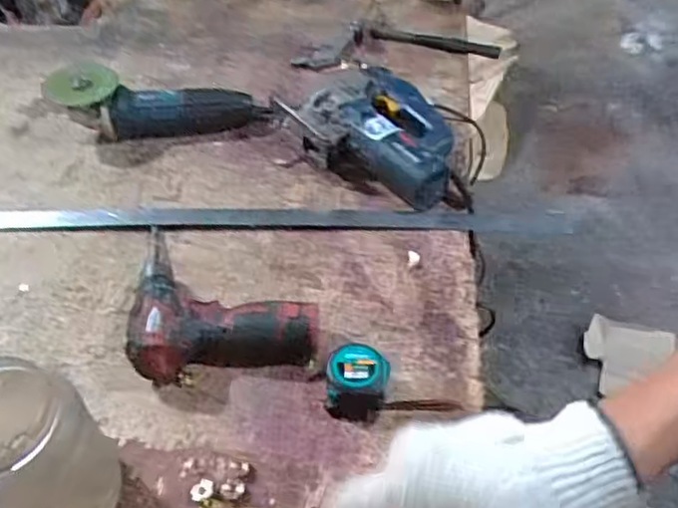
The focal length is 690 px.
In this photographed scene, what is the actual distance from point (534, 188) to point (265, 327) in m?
1.367

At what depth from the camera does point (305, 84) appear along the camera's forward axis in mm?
1080

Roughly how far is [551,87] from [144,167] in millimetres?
1533

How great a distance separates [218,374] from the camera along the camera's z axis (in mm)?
709

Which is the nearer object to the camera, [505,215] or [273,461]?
[273,461]

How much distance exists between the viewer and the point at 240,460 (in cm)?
65.0

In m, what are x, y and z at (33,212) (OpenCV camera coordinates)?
(-0.392, -0.053, 0.889)

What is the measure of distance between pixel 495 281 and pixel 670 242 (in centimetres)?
44.7

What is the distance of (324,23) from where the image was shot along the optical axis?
1.185 meters

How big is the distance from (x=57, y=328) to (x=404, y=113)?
1.670 feet

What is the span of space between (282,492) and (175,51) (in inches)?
31.00

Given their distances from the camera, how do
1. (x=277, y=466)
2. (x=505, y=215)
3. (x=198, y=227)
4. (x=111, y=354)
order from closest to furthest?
(x=277, y=466)
(x=111, y=354)
(x=198, y=227)
(x=505, y=215)

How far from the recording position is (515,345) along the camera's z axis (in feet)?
5.086

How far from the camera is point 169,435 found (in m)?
0.673

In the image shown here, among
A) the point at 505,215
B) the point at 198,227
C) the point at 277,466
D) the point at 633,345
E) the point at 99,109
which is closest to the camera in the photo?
the point at 277,466

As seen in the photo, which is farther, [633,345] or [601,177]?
[601,177]

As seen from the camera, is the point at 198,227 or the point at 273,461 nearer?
the point at 273,461

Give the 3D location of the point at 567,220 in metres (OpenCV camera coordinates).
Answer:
(0.598, -0.087, 1.813)

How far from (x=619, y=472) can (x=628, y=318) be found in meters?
1.364

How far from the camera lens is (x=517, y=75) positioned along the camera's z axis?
2.133m

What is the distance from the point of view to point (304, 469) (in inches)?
25.30

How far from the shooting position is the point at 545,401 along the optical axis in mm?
1431

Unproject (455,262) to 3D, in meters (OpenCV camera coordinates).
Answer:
(0.134, 0.010, 0.798)
